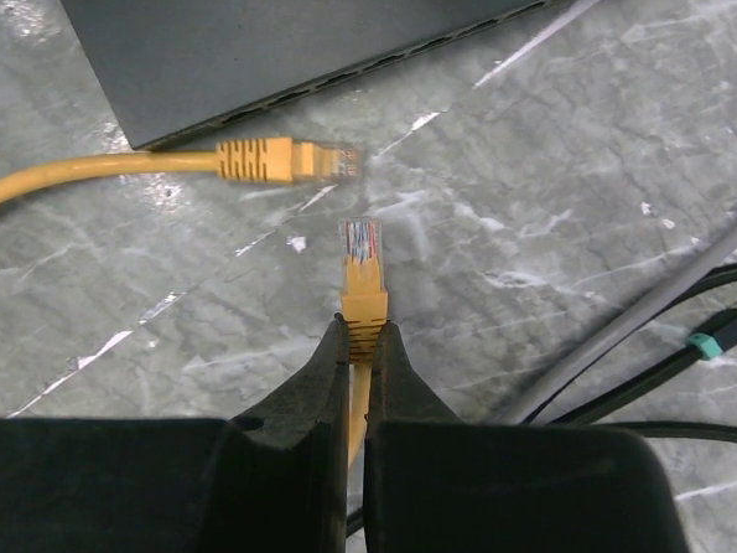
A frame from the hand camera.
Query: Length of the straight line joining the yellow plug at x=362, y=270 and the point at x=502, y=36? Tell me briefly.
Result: Roughly 8.7 cm.
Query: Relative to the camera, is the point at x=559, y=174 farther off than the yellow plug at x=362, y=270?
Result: yes
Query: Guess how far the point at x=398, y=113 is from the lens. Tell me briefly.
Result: 15.4 cm.
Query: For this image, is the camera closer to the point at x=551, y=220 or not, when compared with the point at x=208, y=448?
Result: no
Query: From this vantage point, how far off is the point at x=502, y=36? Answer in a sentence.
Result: The camera is 15.0 cm from the point at x=502, y=36.
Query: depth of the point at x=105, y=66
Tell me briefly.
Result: Around 12.4 cm.
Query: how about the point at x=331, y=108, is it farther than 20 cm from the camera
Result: no
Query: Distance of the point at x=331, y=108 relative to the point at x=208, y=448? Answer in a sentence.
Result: It's about 13.5 cm.
